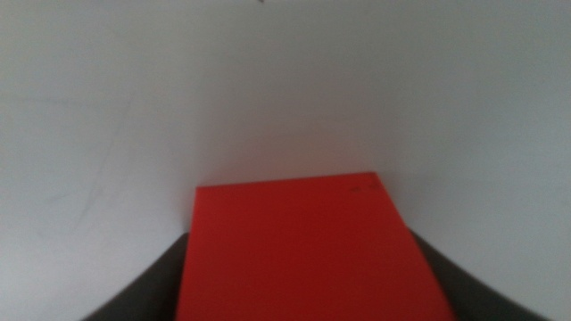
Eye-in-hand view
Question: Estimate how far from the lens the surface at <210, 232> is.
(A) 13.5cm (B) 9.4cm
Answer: B

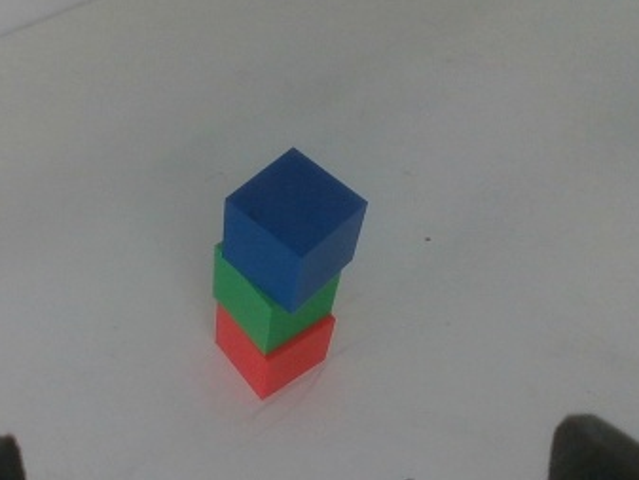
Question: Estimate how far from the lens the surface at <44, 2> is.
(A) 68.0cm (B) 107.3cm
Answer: A

